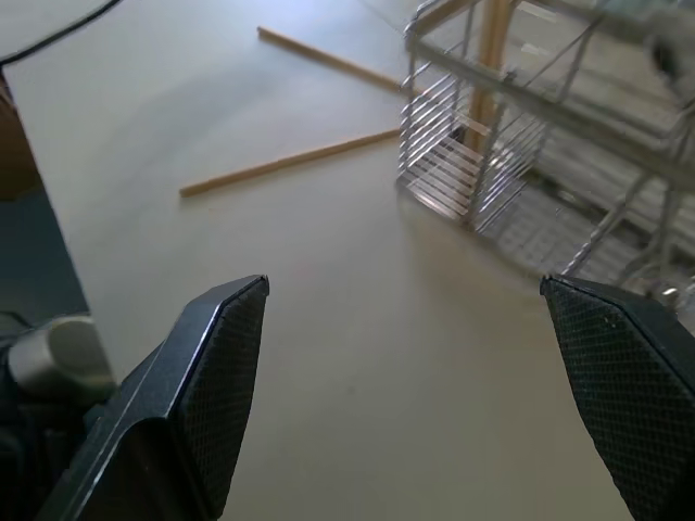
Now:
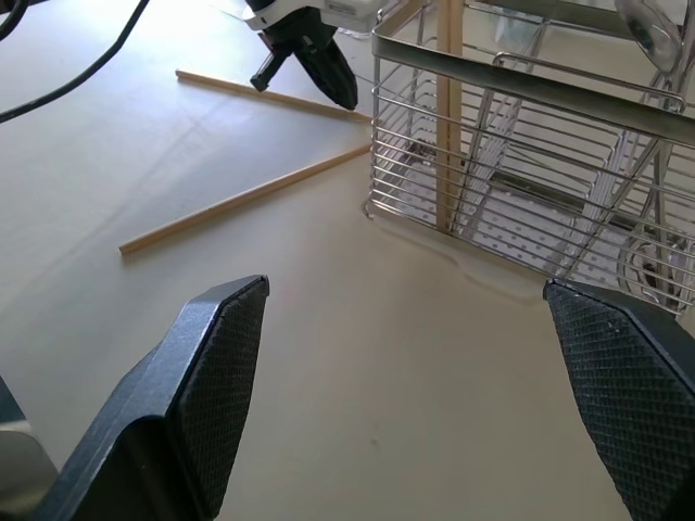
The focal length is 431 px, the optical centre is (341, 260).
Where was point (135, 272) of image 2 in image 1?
[188, 212]
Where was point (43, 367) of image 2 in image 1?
[108, 277]
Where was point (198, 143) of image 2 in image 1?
[263, 101]
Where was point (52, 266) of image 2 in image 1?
[126, 195]
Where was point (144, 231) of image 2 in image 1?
[203, 177]
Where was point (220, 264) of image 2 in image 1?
[259, 217]
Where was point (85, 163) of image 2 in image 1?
[165, 107]
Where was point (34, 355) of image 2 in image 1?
[103, 266]
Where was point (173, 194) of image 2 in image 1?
[232, 147]
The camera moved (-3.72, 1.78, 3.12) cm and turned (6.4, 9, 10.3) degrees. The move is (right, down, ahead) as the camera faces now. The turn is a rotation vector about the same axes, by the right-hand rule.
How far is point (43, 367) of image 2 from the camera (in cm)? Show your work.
Match in image 1: (108, 277)
Lens distortion: small
With the camera's turn undone = (108, 277) rotated by (-6.4, -9, -10.3) degrees = (19, 383)
Shift in x = 19 − 43 = -24 px
Pixels from centre = 19 − 341 = -322 px
Depth = (focal length × move right − pixels from centre × move ahead) / shift = (431 × (-3.72) − (-322) × 3.12) / (-24) = (-1603.32 − (-1004.64)) / (-24) = -598.68 / (-24) = 24.9 cm
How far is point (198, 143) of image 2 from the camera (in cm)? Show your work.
Match in image 1: (263, 101)
Lens distortion: small
With the camera's turn undone = (263, 101) rotated by (-6.4, -9, -10.3) degrees = (171, 170)
Shift in x = 171 − 198 = -27 px
Pixels from centre = 171 − 341 = -170 px
Depth = (focal length × move right − pixels from centre × move ahead) / shift = (431 × (-3.72) − (-170) × 3.12) / (-27) = (-1603.32 − (-530.4)) / (-27) = -1072.92 / (-27) = 39.7 cm
